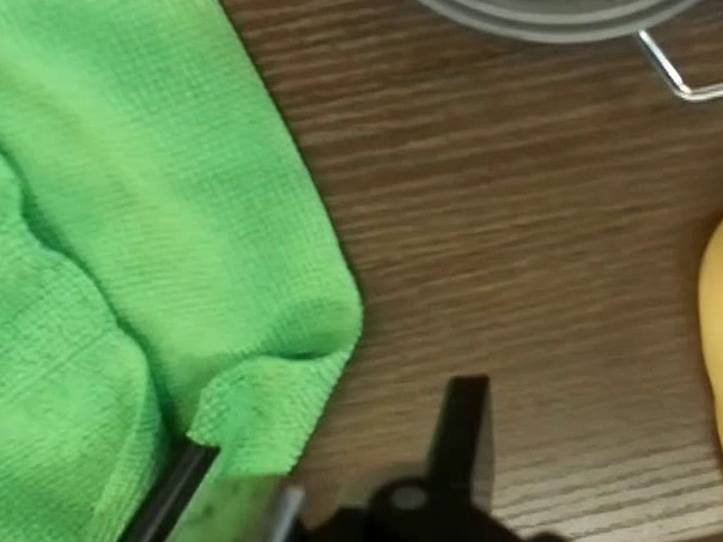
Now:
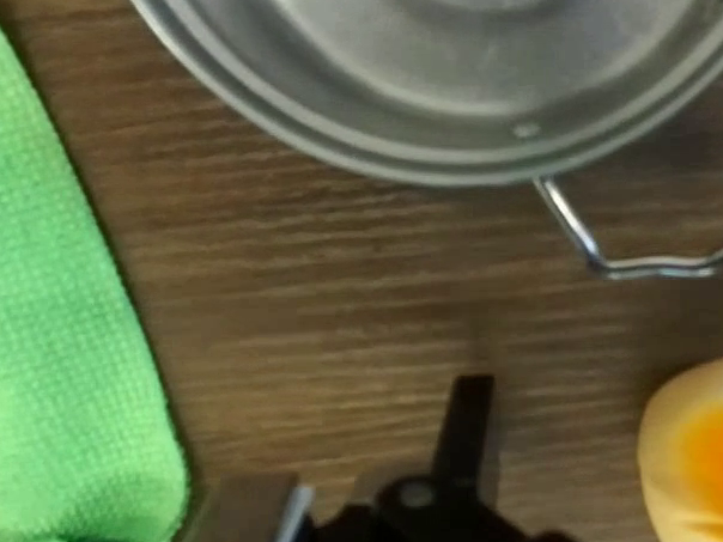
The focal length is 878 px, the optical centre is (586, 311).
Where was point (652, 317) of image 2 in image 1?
[713, 137]
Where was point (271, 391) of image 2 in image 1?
[418, 225]
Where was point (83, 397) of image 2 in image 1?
[276, 242]
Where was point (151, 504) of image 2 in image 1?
[332, 322]
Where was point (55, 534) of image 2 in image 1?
[260, 352]
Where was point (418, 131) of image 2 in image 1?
[535, 1]
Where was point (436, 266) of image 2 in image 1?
[542, 111]
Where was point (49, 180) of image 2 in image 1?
[234, 69]
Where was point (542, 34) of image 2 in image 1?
out of view
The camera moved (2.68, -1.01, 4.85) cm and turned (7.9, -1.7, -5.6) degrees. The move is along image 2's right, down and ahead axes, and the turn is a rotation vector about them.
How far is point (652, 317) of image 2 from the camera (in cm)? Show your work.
In image 1: (713, 137)
Lens distortion: small
With the camera's turn undone = (713, 137) rotated by (-7.9, 1.7, 5.6) degrees = (748, 274)
Shift in x = 748 − 652 = 96 px
Pixels from centre = 748 − 586 = 162 px
Depth = (focal length × move right − pixels from centre × move ahead) ÷ shift = (878 × 2.68 − 162 × 4.85) ÷ 96 = (2353.04 − 785.7) ÷ 96 = 1567.34 ÷ 96 = 16.3 cm
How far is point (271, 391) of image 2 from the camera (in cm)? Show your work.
In image 1: (418, 225)
Lens distortion: small
With the camera's turn undone = (418, 225) rotated by (-7.9, 1.7, 5.6) degrees = (449, 332)
Shift in x = 449 − 271 = 178 px
Pixels from centre = 449 − 586 = -137 px
Depth = (focal length × move right − pixels from centre × move ahead) ÷ shift = (878 × 2.68 − (-137) × 4.85) ÷ 178 = (2353.04 − (-664.45)) ÷ 178 = 3017.49 ÷ 178 = 17.0 cm
